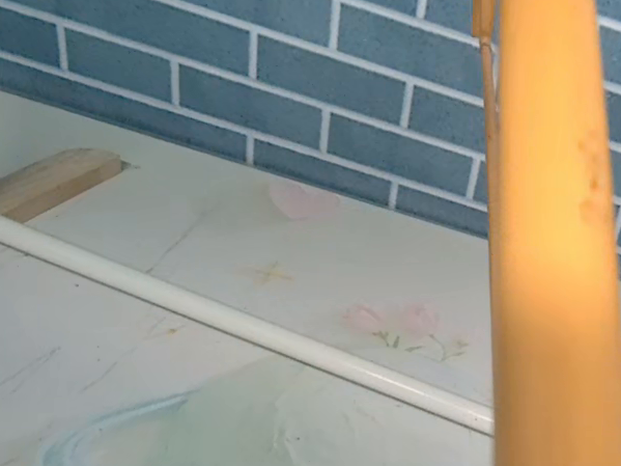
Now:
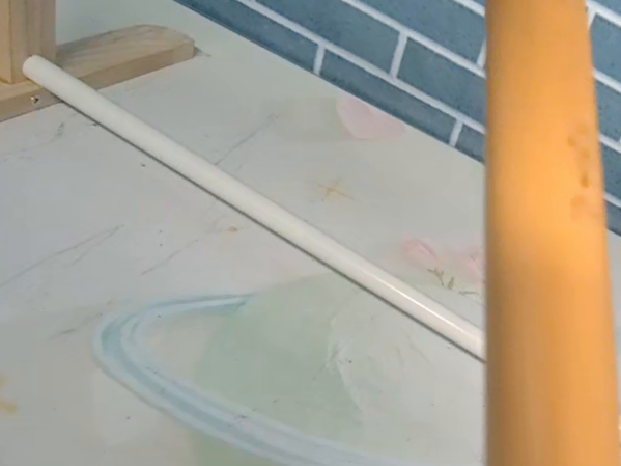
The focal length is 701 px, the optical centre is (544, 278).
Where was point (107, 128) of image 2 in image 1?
[36, 256]
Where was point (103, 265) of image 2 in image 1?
[41, 389]
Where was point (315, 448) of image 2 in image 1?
out of view
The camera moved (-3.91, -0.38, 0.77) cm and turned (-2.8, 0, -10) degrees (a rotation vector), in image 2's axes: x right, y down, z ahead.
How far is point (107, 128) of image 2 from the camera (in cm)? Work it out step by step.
Match in image 1: (36, 256)
Lens distortion: small, but non-square pixels can throw off triangulation
Depth ~ 41.1 cm
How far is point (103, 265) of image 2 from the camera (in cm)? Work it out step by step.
Match in image 1: (41, 389)
Lens distortion: small, but non-square pixels can throw off triangulation
Depth ~ 34.6 cm
